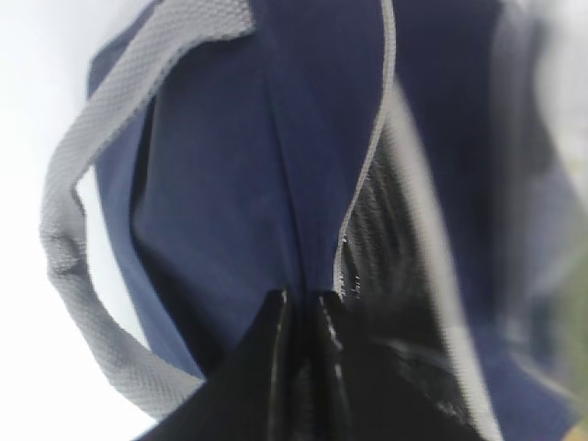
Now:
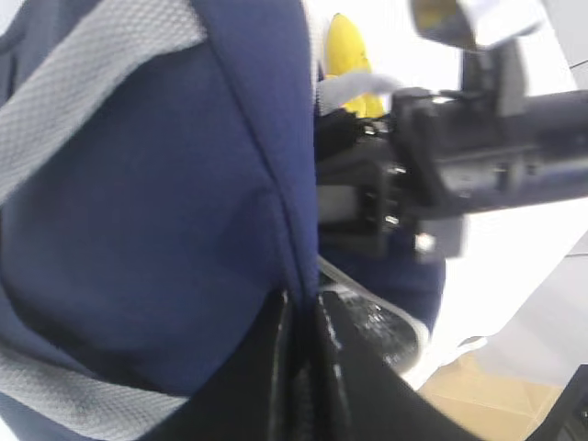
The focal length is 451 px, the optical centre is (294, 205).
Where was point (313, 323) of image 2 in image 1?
on the gripper
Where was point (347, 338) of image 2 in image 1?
on the gripper
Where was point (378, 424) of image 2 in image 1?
on the gripper
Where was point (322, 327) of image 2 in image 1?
on the gripper
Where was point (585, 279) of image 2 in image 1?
out of view
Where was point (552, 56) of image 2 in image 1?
out of view
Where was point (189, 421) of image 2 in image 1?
on the gripper
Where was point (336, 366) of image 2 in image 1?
on the gripper
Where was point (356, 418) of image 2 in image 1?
on the gripper
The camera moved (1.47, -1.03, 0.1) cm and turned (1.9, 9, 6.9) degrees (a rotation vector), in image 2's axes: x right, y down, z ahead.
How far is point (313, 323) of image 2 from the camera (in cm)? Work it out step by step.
Match in image 1: it moves with the camera, so can't triangulate
Estimated depth ≈ 10.1 cm
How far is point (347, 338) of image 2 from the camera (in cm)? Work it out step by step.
Match in image 1: it moves with the camera, so can't triangulate
Estimated depth ≈ 9.1 cm
